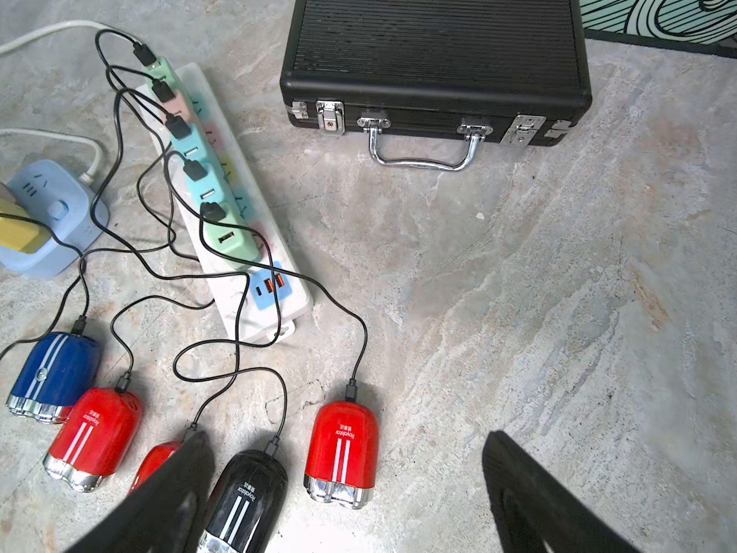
To aim at the black case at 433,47, where should the TCP go, across and up or down? Tell me briefly. Just 88 mm to the right and 138 mm up.
Left or right of the claw is the black shaver at 247,498? Answer in a sentence. Pretty sure it's left.
How much should the end effector move right or left, up or down, and forward or back to get to the green adapter? Answer in a sentence. Head 96 mm to the left, 2 mm up and 176 mm forward.
How much space is there between your fingertips and the white power strip? Tell me briefly. Around 195 mm to the white power strip.
What would it take, sideways and vertically, for the arm to point at the blue socket block? Answer in a sentence. Shift 320 mm to the left and 15 mm up.
Is the end red shaver at 342,450 positioned less than 100 mm from the arm's fingertips? no
the depth at the black case? Tell me briefly. Roughly 315 mm from the viewpoint.
